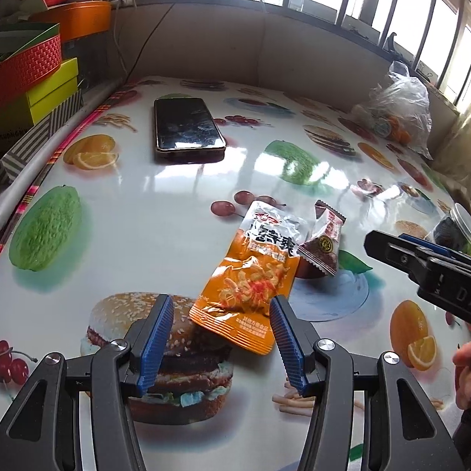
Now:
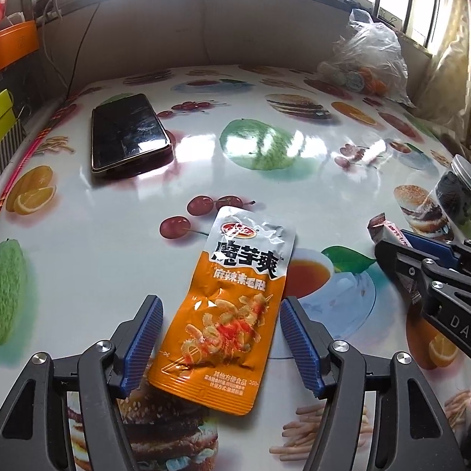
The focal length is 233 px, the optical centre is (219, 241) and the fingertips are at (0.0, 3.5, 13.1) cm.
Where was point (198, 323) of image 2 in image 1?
[234, 278]
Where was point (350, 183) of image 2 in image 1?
[360, 210]
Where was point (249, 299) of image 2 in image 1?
[273, 266]
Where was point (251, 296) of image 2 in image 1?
[275, 264]
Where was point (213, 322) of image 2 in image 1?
[246, 278]
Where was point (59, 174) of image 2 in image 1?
[121, 145]
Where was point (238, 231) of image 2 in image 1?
[266, 219]
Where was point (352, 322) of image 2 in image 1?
[347, 307]
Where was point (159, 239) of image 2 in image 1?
[209, 214]
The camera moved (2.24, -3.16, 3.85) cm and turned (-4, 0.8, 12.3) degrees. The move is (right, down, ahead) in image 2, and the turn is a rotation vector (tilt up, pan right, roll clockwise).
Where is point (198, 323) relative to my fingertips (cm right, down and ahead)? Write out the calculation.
Same point in image 1: (234, 278)
Lens distortion: small
With the camera's turn undone = (234, 278) rotated by (4, -0.8, -12.3) degrees = (236, 258)
Shift in y = 258 - 323 = -65 px
Pixels from centre = 258 - 241 = 17 px
Depth = (focal length * move down - pixels from centre * move ahead) / shift = (233 * (-3.16) - 17 * 3.85) / (-65) = (-736.28 - 65.45) / (-65) = -801.73 / (-65) = 12.3 cm
Right of the camera: about -1.2 cm
Down from the camera: about 4.6 cm
From the fingertips = (right, down, depth) - fingertips = (-1.2, 4.6, 12.3) - (0.0, 3.5, 13.1) = (-1.2, 1.1, -0.8) cm
Between the fingers? yes
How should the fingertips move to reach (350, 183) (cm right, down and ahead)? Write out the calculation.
Same point in image 1: (360, 210)
Lens distortion: too large to triangulate
Estimated depth: about 18.4 cm
Right of the camera: about 12.0 cm
Down from the camera: about -5.3 cm
From the fingertips = (right, down, depth) - fingertips = (12.0, -5.3, 18.4) - (0.0, 3.5, 13.1) = (12.0, -8.8, 5.3) cm
Between the fingers? no
